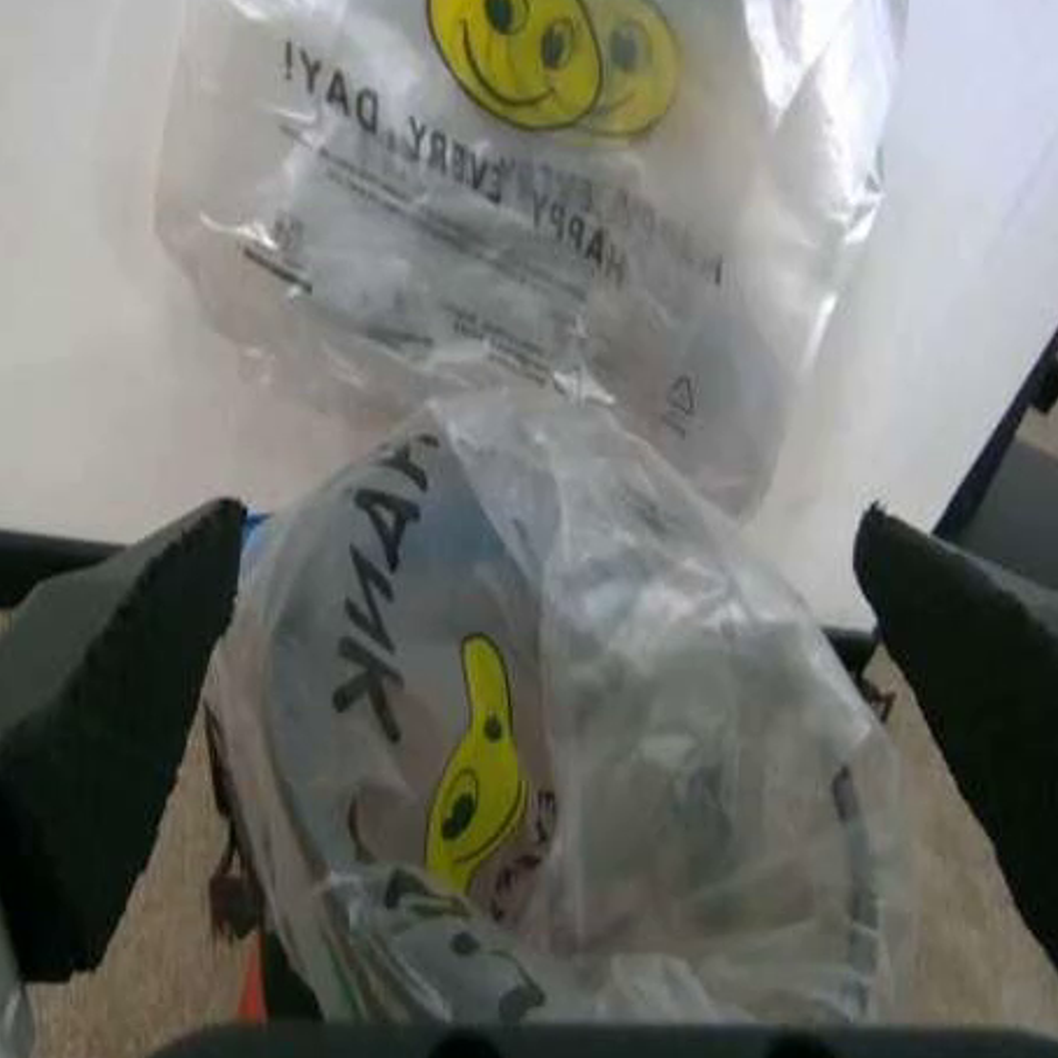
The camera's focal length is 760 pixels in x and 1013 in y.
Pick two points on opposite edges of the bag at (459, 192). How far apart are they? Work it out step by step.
Real span: about 35.4 cm
Edges: (164, 157), (861, 240)
Apparent span = sqrt((861 - 164)^2 + (240 - 157)^2) = 702 px
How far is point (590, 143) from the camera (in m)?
0.433
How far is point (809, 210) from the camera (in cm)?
37.5
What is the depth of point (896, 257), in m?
0.572
